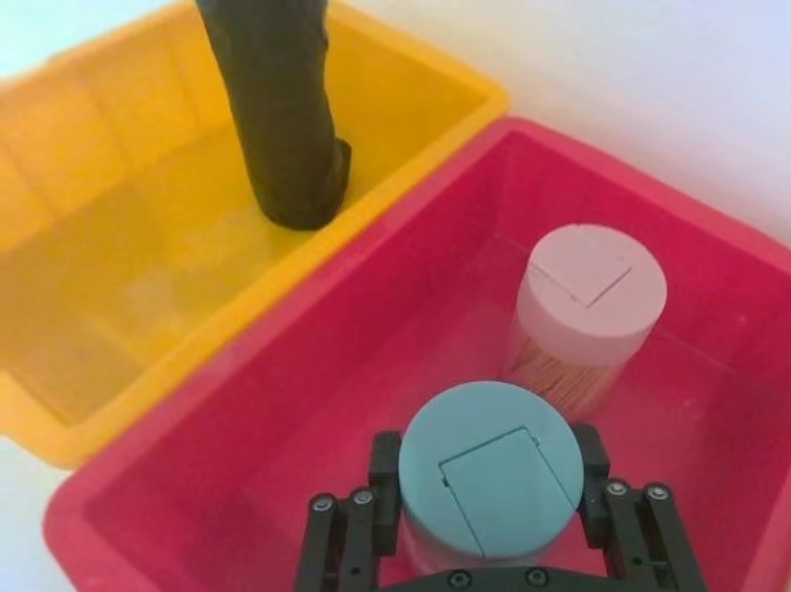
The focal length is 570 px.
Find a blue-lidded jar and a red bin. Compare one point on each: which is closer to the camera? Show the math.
Blue-lidded jar: pixel (490, 480), depth ≈ 14.9 cm
Red bin: pixel (749, 372), depth ≈ 26.1 cm
Depths: 14.9 < 26.1
Answer: blue-lidded jar
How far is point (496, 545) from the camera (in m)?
0.142
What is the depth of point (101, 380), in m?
0.254
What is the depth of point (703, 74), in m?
0.245
